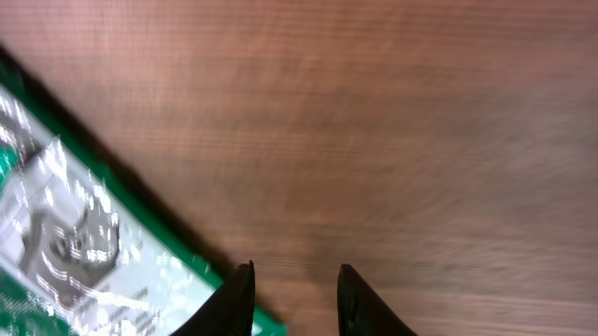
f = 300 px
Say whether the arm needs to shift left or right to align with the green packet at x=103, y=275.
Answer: left
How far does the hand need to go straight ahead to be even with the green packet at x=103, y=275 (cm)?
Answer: 2.7
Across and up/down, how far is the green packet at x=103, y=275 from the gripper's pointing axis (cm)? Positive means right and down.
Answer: [-8.4, 2.6]
